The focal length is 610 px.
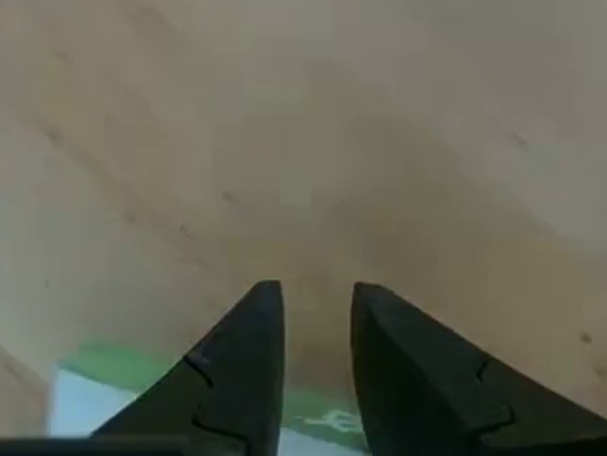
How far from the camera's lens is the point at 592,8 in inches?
4.06

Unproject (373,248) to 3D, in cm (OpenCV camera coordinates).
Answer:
(1.3, 0.4, 11.5)

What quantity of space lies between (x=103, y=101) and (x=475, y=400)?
0.293ft

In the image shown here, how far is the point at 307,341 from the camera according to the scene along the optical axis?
0.120 metres

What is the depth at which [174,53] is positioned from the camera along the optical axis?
115 mm

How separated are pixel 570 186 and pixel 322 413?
0.061 metres

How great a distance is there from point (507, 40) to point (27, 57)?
92mm

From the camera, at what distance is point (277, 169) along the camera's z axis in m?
0.116

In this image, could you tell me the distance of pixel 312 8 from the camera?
0.110 m

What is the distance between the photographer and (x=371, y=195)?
0.114 m

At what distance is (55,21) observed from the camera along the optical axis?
0.118m

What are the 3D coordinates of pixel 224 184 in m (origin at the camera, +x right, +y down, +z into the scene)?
(-0.015, -0.008, 0.118)

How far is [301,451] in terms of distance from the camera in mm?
115

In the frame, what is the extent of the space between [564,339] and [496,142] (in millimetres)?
37

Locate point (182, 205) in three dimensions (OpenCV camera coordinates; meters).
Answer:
(-0.024, -0.005, 0.120)

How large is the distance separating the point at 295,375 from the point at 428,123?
54 mm

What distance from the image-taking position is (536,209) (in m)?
0.109

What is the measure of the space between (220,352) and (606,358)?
7.3 centimetres
